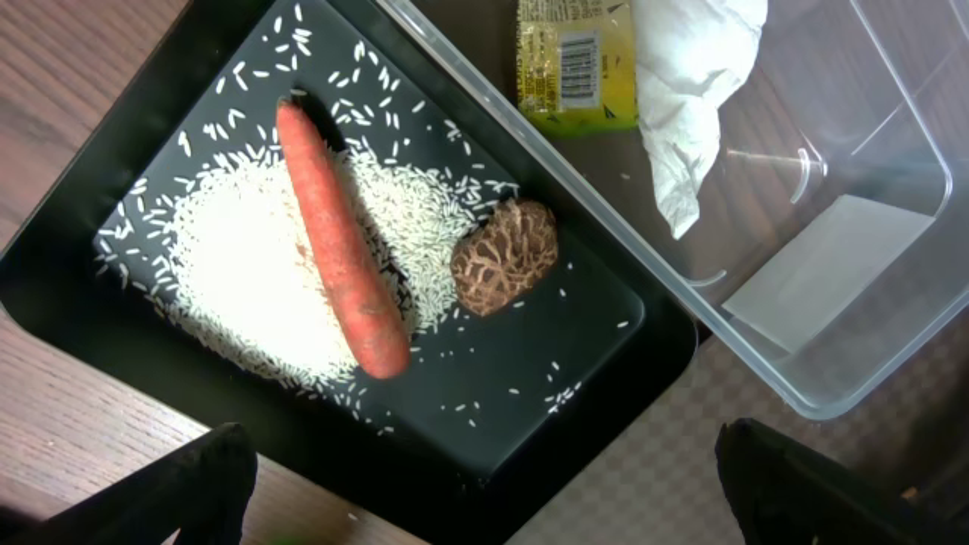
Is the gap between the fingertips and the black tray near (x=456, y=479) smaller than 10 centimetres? no
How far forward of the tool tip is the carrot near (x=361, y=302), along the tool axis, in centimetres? 12.7 centimetres
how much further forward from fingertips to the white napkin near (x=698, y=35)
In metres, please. 0.172 metres
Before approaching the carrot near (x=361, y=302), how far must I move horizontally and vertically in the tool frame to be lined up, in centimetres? left: 5.8 centimetres, then down: 4.0 centimetres
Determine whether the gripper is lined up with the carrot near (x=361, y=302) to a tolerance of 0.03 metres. no
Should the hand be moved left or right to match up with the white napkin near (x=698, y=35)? right
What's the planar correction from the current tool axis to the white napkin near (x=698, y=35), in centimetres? right: 9.4 centimetres, then up: 7.2 centimetres
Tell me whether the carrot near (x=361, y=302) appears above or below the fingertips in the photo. above
